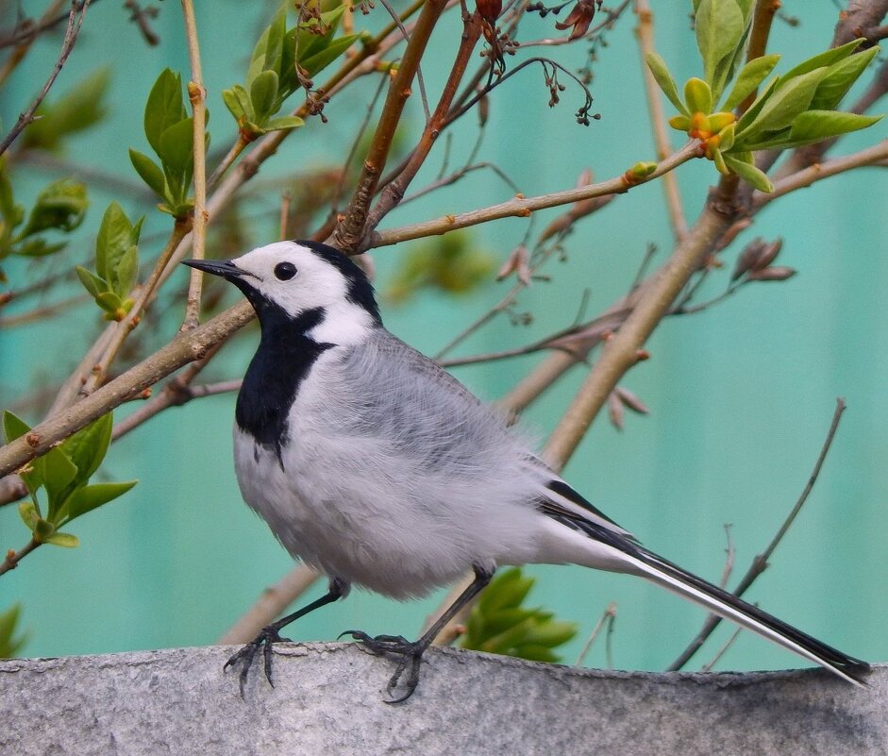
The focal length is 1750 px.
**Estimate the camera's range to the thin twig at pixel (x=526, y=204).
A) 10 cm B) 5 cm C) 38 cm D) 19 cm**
C) 38 cm

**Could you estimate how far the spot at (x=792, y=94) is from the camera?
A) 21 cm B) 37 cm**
B) 37 cm

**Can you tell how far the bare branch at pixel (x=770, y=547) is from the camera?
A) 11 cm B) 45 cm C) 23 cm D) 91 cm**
B) 45 cm

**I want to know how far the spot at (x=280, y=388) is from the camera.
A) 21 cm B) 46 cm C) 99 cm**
B) 46 cm

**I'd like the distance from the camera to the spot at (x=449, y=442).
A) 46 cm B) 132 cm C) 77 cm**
A) 46 cm

